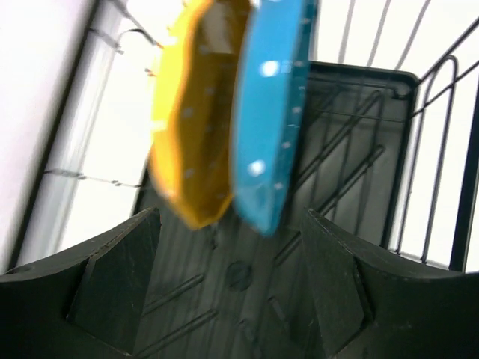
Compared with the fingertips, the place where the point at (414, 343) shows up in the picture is lower.
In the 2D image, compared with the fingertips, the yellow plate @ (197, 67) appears higher.
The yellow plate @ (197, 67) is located 10.0 centimeters from the end effector's fingertips.
